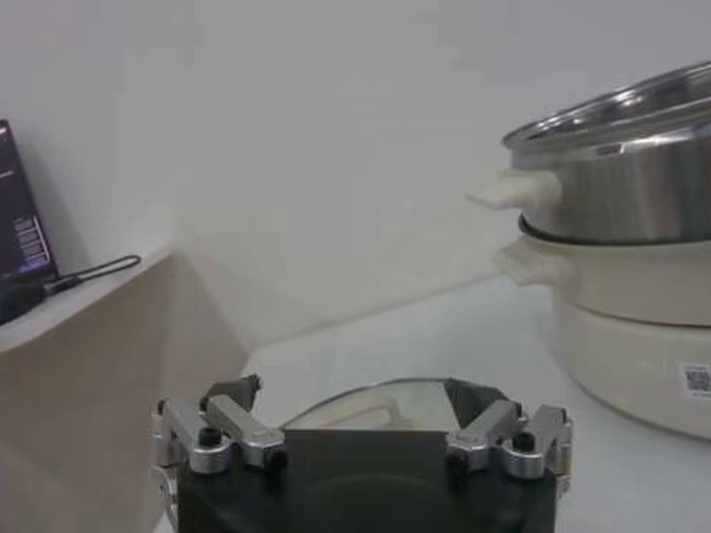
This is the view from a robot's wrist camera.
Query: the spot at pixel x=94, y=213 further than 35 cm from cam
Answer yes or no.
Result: yes
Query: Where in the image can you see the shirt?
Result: not found
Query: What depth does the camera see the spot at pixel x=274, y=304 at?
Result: approximately 77.6 cm
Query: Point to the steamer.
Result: x=659, y=261
